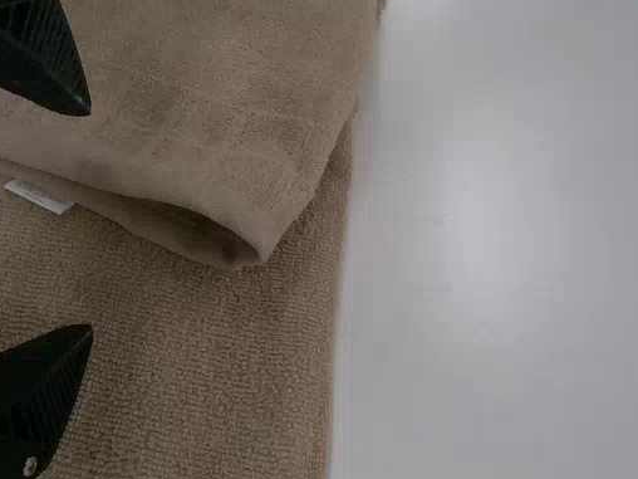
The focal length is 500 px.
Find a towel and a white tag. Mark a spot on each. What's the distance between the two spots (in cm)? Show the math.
Towel: pixel (224, 32), depth ≈ 26.4 cm
White tag: pixel (23, 189), depth ≈ 21.2 cm
Gap in the image plane ≈ 11.9 cm
Depth gap = 26.4 − 21.2 = 5.2 cm
Straight-line distance = √(gap in the image plane² + depth gap²) = √(11.9² + 5.2²) = 13.0 cm
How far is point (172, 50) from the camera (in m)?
0.25
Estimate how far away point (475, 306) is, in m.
0.26
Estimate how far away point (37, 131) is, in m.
0.22
